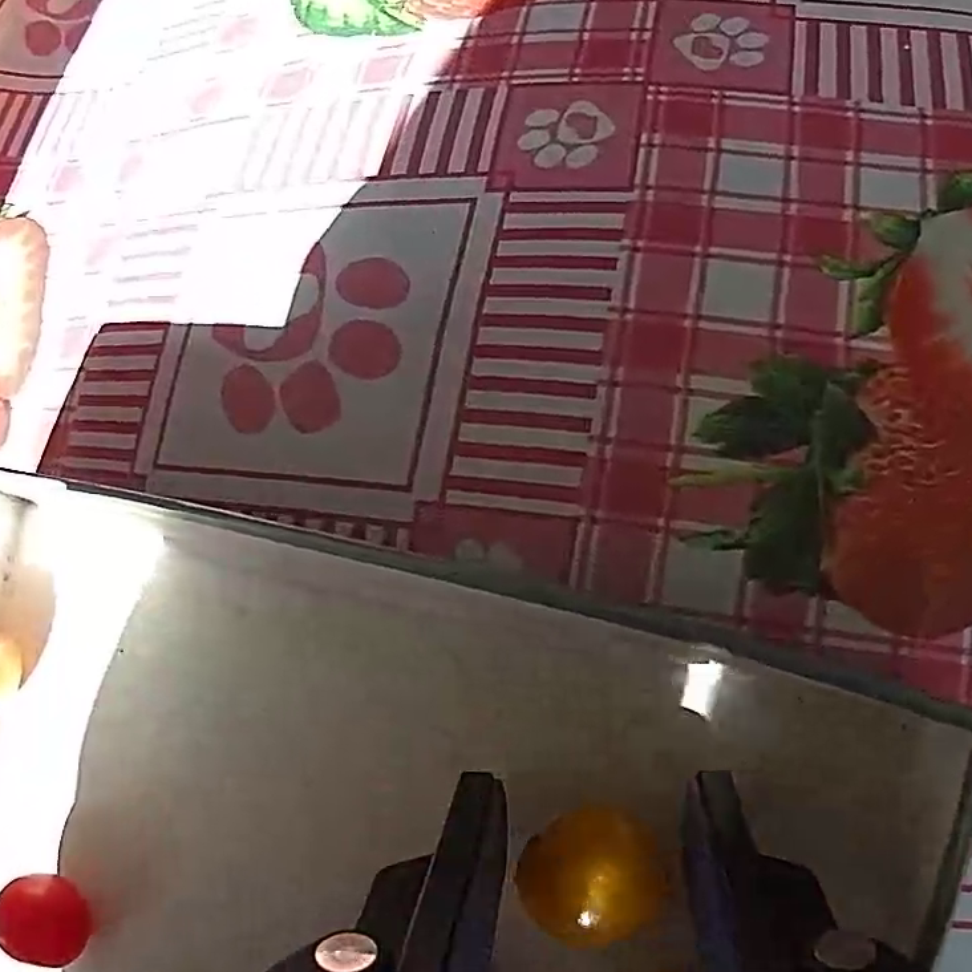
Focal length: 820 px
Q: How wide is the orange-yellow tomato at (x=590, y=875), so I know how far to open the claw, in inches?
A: 0.9 inches
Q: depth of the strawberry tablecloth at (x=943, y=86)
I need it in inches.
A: 5.2 inches
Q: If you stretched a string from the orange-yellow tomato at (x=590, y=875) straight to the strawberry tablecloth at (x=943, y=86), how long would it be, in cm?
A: 16.3 centimetres
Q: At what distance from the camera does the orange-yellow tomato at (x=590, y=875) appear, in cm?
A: 11.2 centimetres
